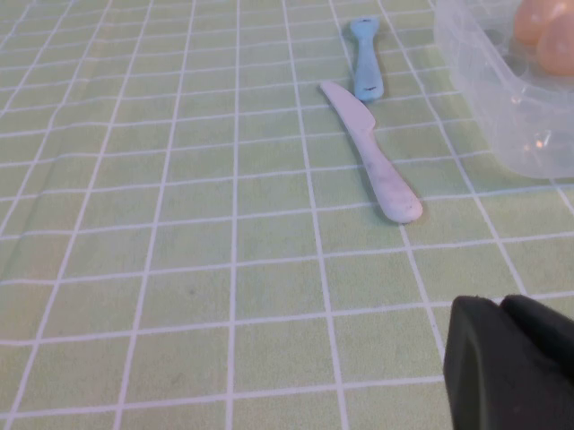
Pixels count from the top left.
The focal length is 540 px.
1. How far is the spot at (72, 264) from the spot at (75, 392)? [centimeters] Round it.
8 centimeters
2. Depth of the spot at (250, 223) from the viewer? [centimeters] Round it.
32 centimeters
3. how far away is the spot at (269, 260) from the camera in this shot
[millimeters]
294 millimeters
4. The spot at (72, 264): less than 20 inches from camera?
yes
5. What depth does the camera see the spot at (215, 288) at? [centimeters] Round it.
28 centimeters
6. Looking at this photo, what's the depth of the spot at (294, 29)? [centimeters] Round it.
51 centimeters
